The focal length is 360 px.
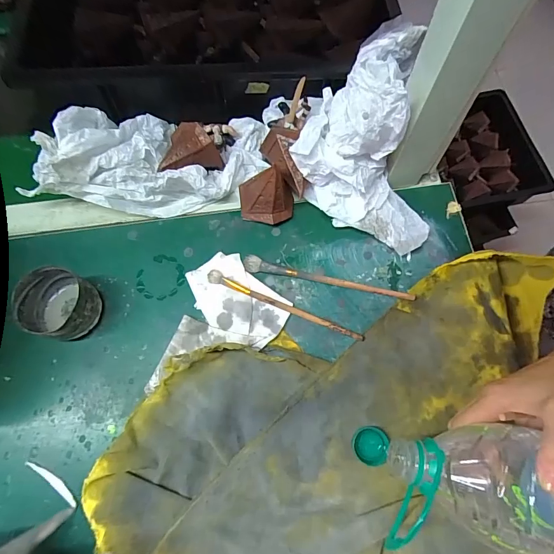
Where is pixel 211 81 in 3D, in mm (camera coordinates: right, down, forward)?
(-72, -216, 401)

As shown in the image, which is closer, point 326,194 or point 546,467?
point 546,467

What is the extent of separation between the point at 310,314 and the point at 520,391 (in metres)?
0.19

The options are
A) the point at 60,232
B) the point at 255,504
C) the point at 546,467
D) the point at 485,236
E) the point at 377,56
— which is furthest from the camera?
the point at 485,236

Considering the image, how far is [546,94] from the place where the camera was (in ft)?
4.46

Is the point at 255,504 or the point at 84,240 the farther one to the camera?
the point at 84,240

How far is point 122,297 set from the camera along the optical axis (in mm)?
390

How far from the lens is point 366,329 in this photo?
0.38 meters

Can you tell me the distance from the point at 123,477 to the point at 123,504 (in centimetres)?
2.1

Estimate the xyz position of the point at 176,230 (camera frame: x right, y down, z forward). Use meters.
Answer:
(-0.114, -0.053, 0.415)

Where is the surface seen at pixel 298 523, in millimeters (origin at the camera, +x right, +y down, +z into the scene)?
(18, 208, 307)

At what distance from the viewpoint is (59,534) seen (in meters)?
0.32

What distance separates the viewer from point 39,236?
41.0 centimetres

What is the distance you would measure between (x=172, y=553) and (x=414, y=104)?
0.44m

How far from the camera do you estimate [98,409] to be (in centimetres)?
35.3

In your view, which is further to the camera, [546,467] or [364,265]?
[364,265]

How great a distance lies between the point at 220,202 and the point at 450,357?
0.30m

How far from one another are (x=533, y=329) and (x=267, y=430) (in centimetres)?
33.5

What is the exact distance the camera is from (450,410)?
1.137ft

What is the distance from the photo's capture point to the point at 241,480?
0.33 meters

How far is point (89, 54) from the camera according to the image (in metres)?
0.48

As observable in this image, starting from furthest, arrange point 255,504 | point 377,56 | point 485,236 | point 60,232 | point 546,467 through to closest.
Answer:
1. point 485,236
2. point 60,232
3. point 377,56
4. point 255,504
5. point 546,467

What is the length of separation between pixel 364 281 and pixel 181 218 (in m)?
0.22
